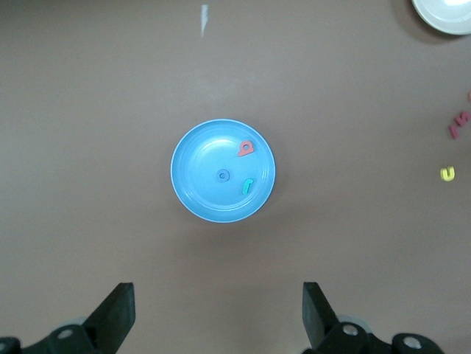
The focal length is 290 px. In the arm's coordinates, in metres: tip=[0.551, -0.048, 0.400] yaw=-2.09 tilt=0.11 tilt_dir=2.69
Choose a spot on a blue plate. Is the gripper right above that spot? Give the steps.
Blue plate: at (223, 161)
Spot straight below the gripper: (230, 171)
Gap right in the picture ~ -0.014 m
Gap up in the picture ~ 0.018 m
Picture right, in the arm's axes = (cos(yaw), sin(yaw)) = (cos(-2.09), sin(-2.09)) = (-0.496, -0.868)
Picture up, in the arm's axes = (-sin(yaw), cos(yaw)) = (0.868, -0.496)
Move = gap right * picture right + gap up * picture up = -0.014 * (-0.496, -0.868) + 0.018 * (0.868, -0.496) = (0.023, 0.003) m
New position = tip + move = (0.551, -0.048) + (0.023, 0.003) = (0.574, -0.045) m
Distance to move = sqrt(0.023**2 + 0.003**2) = 0.023 m
Lined up (within 0.02 m)? 0.023 >= 0.02, so no
